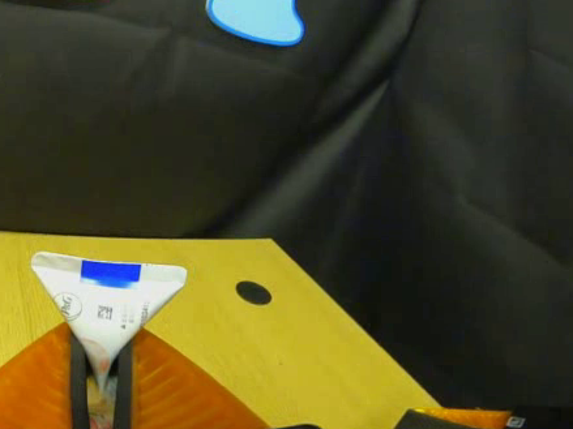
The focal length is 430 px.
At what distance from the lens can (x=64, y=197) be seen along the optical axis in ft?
1.52

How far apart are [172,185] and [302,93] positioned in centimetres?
25.1

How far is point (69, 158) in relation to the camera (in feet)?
1.42

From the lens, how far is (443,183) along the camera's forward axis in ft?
2.25

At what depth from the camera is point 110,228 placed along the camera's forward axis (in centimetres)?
54.1

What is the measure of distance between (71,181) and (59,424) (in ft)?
1.47

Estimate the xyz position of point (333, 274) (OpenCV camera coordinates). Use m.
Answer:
(0.102, 0.137, 0.851)

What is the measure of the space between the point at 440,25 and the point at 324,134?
0.32 meters

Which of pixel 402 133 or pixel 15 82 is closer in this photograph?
pixel 15 82

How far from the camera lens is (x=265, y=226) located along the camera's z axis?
736 millimetres

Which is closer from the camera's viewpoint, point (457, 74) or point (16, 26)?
point (16, 26)

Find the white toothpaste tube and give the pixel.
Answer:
(107, 301)

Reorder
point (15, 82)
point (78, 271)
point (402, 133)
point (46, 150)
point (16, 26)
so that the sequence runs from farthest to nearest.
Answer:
point (402, 133)
point (46, 150)
point (15, 82)
point (16, 26)
point (78, 271)

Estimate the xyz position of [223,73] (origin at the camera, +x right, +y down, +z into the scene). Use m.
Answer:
(-0.072, -0.200, 0.498)

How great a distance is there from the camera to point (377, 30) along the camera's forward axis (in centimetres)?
64.9

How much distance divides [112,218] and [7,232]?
147 mm

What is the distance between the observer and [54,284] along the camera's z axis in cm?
12.1

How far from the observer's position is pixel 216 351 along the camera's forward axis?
0.44 m
